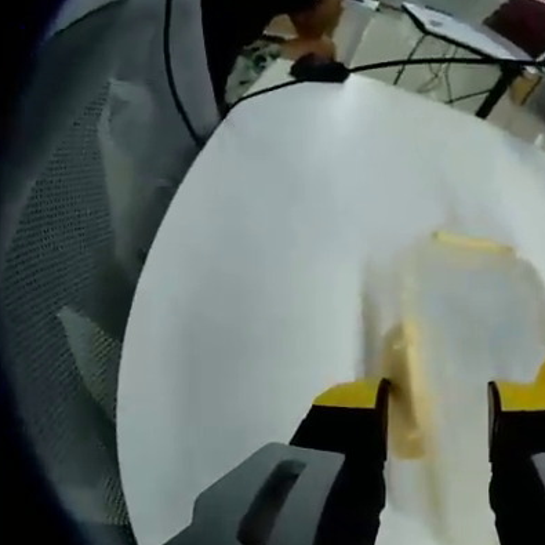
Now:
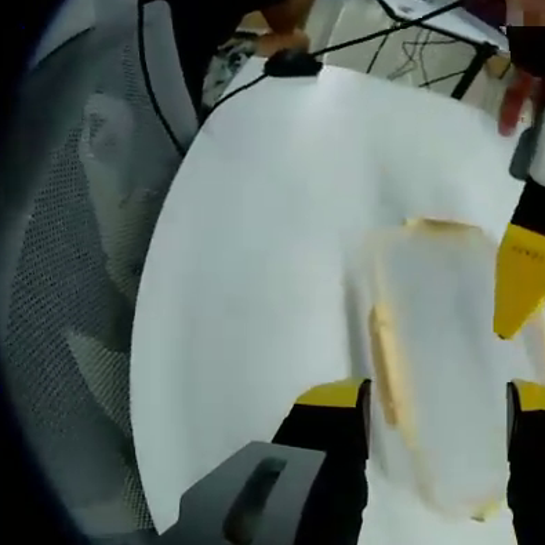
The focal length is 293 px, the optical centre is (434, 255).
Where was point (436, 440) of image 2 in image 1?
[455, 470]
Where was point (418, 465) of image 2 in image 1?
[434, 495]
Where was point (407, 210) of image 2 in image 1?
[435, 224]
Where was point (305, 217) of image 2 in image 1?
[327, 222]
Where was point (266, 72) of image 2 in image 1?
[293, 75]
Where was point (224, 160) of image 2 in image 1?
[245, 156]
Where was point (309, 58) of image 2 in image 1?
[337, 66]
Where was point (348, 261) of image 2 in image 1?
[371, 272]
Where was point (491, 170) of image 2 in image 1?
[519, 190]
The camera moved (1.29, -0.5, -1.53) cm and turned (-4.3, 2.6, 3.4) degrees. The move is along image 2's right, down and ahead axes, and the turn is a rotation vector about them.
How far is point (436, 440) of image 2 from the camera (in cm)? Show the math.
Match in image 1: (455, 470)
Lens distortion: too large to triangulate
Depth ≈ 17.9 cm
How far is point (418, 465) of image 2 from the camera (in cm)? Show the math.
Match in image 1: (434, 495)
Lens distortion: too large to triangulate
Depth ≈ 16.3 cm
